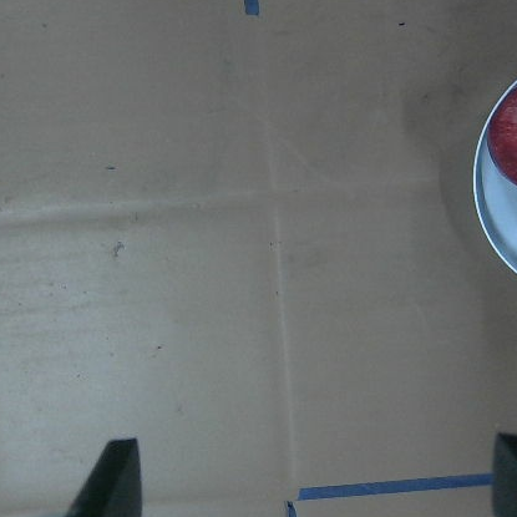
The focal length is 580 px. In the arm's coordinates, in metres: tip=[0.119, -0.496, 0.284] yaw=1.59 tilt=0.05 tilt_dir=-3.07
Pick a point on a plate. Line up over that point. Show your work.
Plate: at (515, 216)
Going straight down, the gripper lands at: (289, 301)
Gap right in the picture: about 0.165 m
Gap up in the picture: about 0.064 m
Picture right, in the arm's axes = (cos(yaw), sin(yaw)) = (cos(1.59), sin(1.59)) = (-0.019, 1.000)
Picture up, in the arm's axes = (-sin(yaw), cos(yaw)) = (-1.000, -0.019)
Move = gap right * picture right + gap up * picture up = 0.165 * (-0.019, 1.000) + 0.064 * (-1.000, -0.019) = (-0.067, 0.164) m
New position = tip + move = (0.119, -0.496) + (-0.067, 0.164) = (0.052, -0.332) m
Length of the move = sqrt((-0.067)^2 + 0.164^2) = 0.177 m
Lined up to begin with (within 0.02 m)? 0.177 >= 0.02, so no
